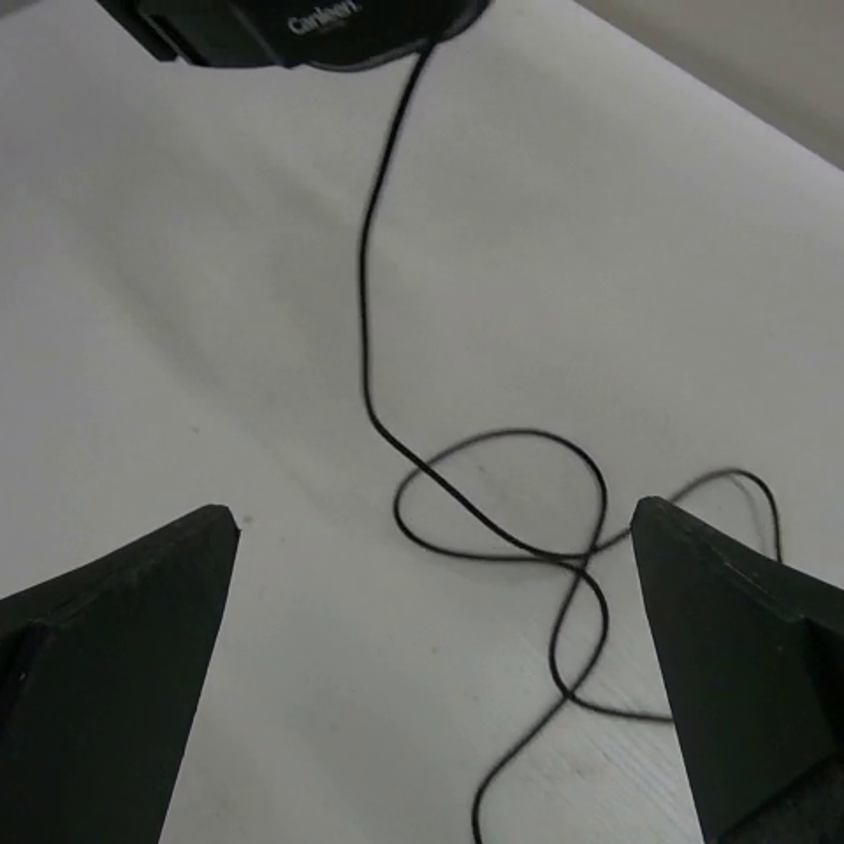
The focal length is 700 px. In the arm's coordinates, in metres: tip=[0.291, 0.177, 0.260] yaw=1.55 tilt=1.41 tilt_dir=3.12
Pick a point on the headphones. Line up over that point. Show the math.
Headphones: at (341, 36)
Where the gripper would land: (446, 702)
Offset right in the image: about -0.029 m
Offset up in the image: about 0.147 m
Image right, in the arm's axes = (cos(yaw), sin(yaw)) = (cos(1.55), sin(1.55)) = (0.021, 1.000)
Image up, in the arm's axes = (-sin(yaw), cos(yaw)) = (-1.000, 0.021)
Move = offset right * image right + offset up * image up = -0.029 * (0.021, 1.000) + 0.147 * (-1.000, 0.021) = (-0.148, -0.026) m
Goal = tip + move = (0.291, 0.177) + (-0.148, -0.026) = (0.143, 0.151) m
Distance to move = sqrt((-0.148)^2 + (-0.026)^2) = 0.150 m
Lined up to begin with (within 0.02 m)? 0.150 >= 0.02, so no
